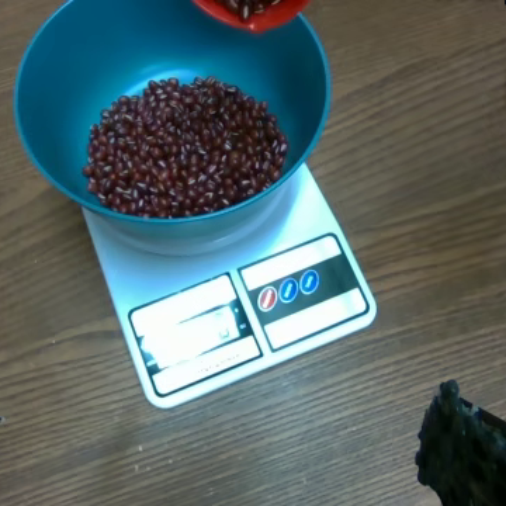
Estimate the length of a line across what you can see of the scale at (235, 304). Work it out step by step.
Actual size ≈ 15.1 cm
Opposite edges: (117, 313), (343, 234)
Size in pixels = √((343 − 117)² + (313 − 234)²) = 239 px
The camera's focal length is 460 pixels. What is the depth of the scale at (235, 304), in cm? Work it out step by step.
Depth = focal length × actual size / size in pixels = 460 × 15.1 / 239 = 29.1 cm
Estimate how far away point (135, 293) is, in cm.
28.3
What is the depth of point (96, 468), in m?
0.269
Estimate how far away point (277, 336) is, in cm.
27.8
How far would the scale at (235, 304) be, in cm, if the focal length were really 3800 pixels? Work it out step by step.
Depth = focal length × actual size / size in pixels = 3800 × 15.1 / 239 = 240.1 cm
